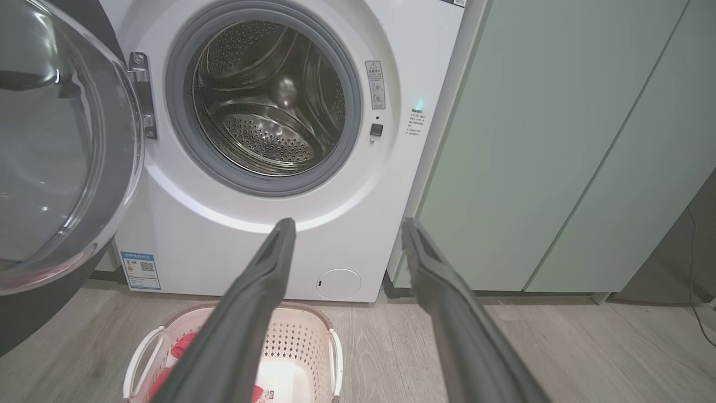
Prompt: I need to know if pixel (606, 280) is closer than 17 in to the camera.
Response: no

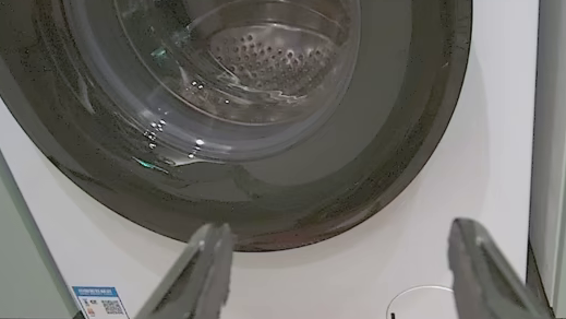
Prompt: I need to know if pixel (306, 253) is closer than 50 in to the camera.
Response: yes

